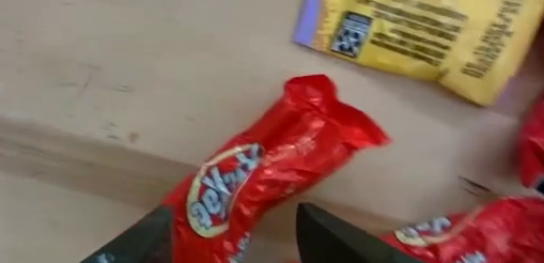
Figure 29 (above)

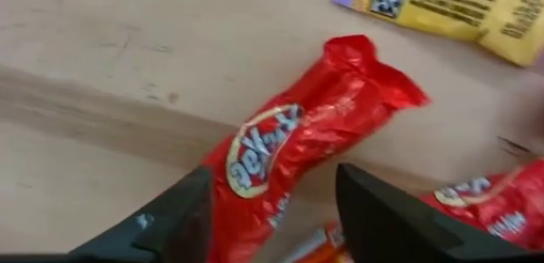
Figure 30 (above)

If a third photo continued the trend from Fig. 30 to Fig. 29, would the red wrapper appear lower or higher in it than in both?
lower
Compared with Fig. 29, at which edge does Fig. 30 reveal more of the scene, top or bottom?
bottom
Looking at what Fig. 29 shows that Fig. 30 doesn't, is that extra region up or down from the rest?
up
